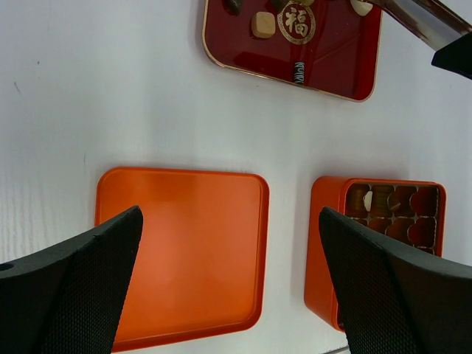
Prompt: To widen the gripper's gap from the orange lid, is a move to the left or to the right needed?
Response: right

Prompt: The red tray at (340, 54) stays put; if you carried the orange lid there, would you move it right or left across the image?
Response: right

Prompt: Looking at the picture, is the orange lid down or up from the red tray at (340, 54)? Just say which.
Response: down

